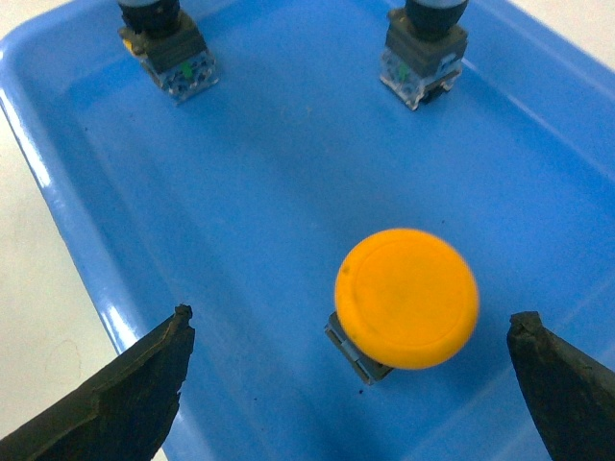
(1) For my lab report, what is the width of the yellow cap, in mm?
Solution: 38
